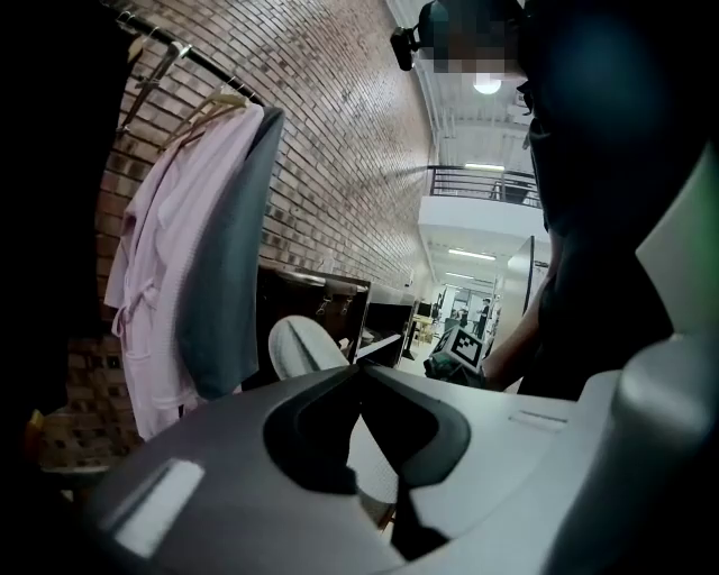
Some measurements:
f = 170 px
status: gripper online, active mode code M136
Input: Is the distance from the camera to the point @ x=303, y=344 greater than the distance to pixel x=354, y=229? (yes/no)
Output: No.
Input: Work out how far the brick wall @ x=337, y=135 is from the camera's viewpoint. (in meters)
Output: 0.87
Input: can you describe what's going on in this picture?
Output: it's a wide-angle view from a gripper inside a big room with a high ceiling and a brick wall. some clothes hang from a rail on the left, and a person in dark clothing stands on the right. further back there's a railed upper level and a brightly lit area.
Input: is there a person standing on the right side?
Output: yes, someone in dark clothes is standing there.
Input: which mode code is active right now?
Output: mode code M136
Input: Identify whichever of pixel x=408, y=248 and pixel x=517, y=284 lies farther from the camera.
Output: pixel x=408, y=248
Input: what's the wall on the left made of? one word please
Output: brick
Input: camera to pixel x=489, y=248 distance pls
(in meters)
Output: 3.18
